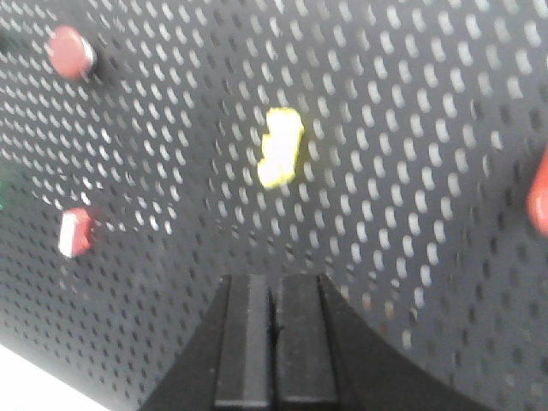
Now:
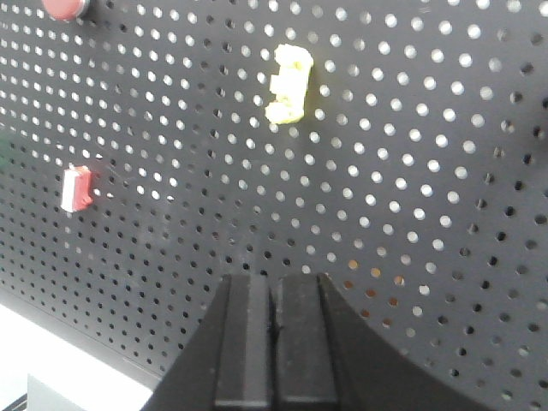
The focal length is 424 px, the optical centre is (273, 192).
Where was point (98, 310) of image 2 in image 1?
[91, 350]
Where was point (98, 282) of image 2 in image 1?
[91, 322]
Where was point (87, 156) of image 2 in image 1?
[86, 200]
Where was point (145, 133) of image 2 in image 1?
[144, 181]
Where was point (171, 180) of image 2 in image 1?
[166, 226]
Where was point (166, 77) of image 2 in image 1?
[166, 132]
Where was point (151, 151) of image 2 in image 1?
[148, 199]
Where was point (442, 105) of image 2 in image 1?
[419, 174]
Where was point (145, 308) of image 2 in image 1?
[137, 349]
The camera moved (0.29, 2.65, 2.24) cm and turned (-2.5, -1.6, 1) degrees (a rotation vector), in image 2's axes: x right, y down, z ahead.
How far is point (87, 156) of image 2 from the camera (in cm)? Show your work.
Match in image 1: (86, 200)
Lens distortion: small
With the camera's turn undone = (86, 200) rotated by (2.5, 1.6, -1) degrees = (100, 185)
Disparity in y = 185 - 156 = 29 px
Pixels from centre = 185 - 192 = -7 px
Depth = (focal length * move down - pixels from centre * move ahead) / disparity = (424 * 2.65 - (-7) * 2.24) / 29 = (1123.6 - (-15.68)) / 29 = 1139.28 / 29 = 39.3 cm
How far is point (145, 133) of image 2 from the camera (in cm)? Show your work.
Match in image 1: (144, 181)
Lens distortion: small
With the camera's turn undone = (144, 181) rotated by (2.5, 1.6, -1) degrees = (156, 165)
Disparity in y = 165 - 133 = 32 px
Pixels from centre = 165 - 192 = -27 px
Depth = (focal length * move down - pixels from centre * move ahead) / disparity = (424 * 2.65 - (-27) * 2.24) / 32 = (1123.6 - (-60.48)) / 32 = 1184.08 / 32 = 37.0 cm
